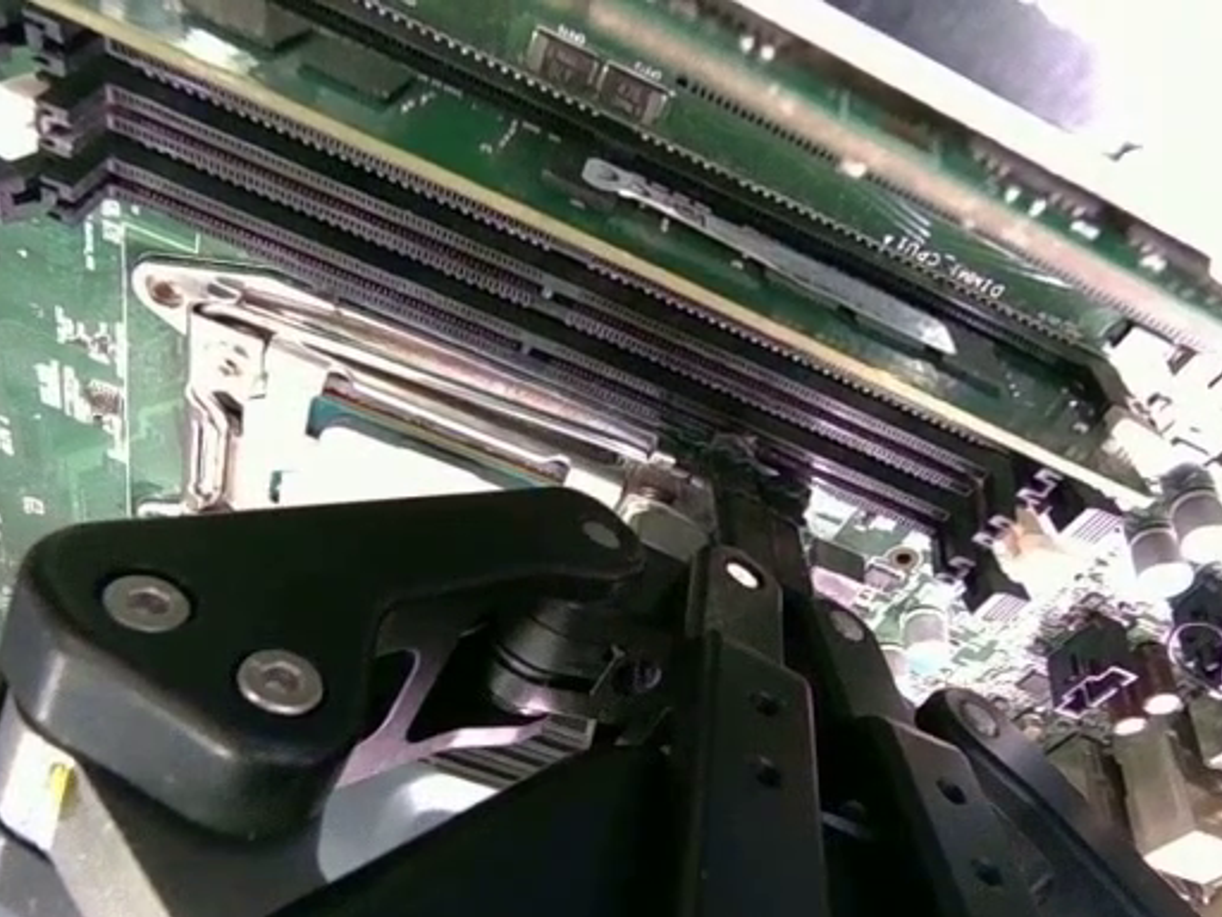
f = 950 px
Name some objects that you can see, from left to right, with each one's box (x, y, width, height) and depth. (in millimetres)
- black RAM slot: [45, 139, 905, 389]; 132 mm
- cylindrical capacitor: [900, 604, 52, 72]; 170 mm
- cylindrical capacitor: [1107, 681, 41, 57]; 171 mm
- cylindrical capacitor: [1129, 521, 64, 78]; 148 mm
- cylindrical capacitor: [1131, 640, 53, 76]; 168 mm

